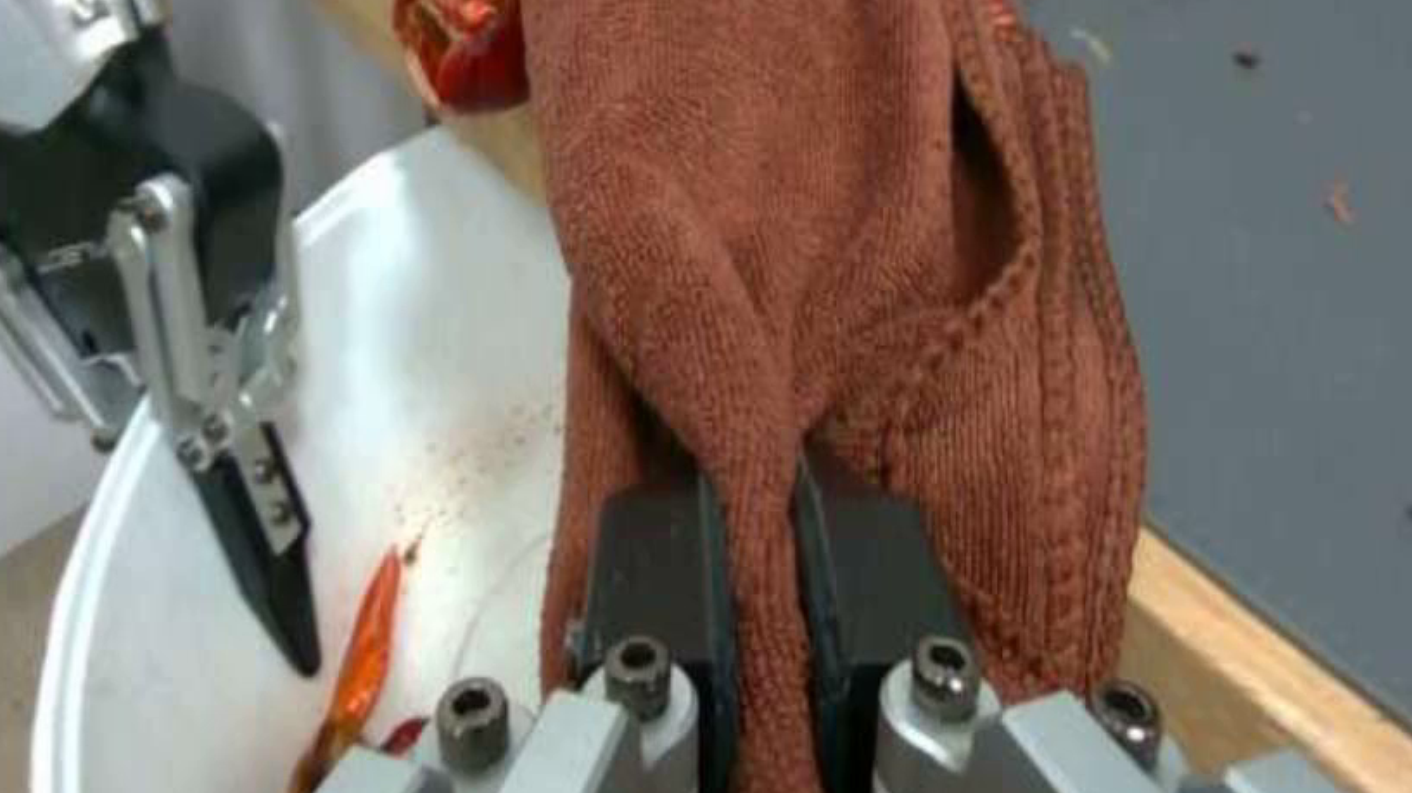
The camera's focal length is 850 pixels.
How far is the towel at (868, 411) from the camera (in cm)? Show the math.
Actual size ≈ 10.0 cm
Edges: (567, 427), (1143, 397)
Size in pixels = √((1143 - 567)² + (427 - 397)²) = 577 px
Distance = focal length × actual size / size in pixels = 850 × 10.0 / 577 = 14.7 cm
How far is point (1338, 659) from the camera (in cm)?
13.1
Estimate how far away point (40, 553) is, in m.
0.947
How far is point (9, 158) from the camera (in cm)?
18.3
